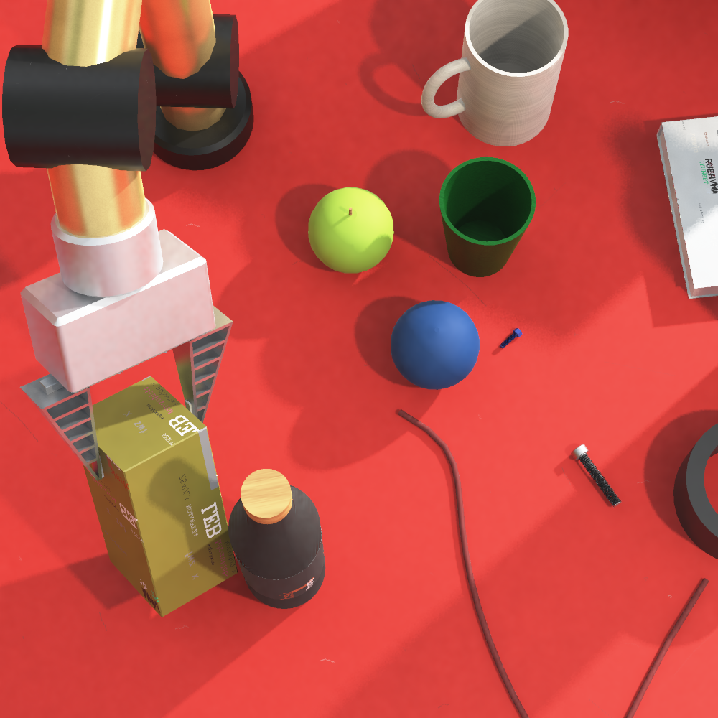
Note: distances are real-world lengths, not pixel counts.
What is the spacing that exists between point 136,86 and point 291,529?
29.2 cm

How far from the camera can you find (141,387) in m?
1.05

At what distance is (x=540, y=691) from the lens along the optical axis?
3.642 ft

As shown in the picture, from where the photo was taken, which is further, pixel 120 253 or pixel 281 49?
pixel 281 49

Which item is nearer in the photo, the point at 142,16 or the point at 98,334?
the point at 98,334

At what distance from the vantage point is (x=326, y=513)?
45.36 inches

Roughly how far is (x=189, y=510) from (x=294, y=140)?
35.7cm

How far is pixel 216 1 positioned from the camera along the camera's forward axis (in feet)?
4.24

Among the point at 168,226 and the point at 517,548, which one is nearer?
the point at 517,548

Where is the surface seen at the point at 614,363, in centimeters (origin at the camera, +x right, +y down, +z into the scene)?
(19.6, 0.4, 118.9)

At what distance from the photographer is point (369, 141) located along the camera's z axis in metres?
1.25

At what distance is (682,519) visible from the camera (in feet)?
3.74

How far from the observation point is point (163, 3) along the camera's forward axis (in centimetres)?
103.3

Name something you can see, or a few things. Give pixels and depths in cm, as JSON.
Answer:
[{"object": "bolt", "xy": [595, 474], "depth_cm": 115.1}]

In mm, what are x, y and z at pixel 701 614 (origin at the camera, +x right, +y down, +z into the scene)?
(249, 186, 1127)

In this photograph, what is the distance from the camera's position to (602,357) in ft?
3.91

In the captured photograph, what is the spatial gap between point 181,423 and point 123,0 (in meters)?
0.29

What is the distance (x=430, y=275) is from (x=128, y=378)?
0.810 ft
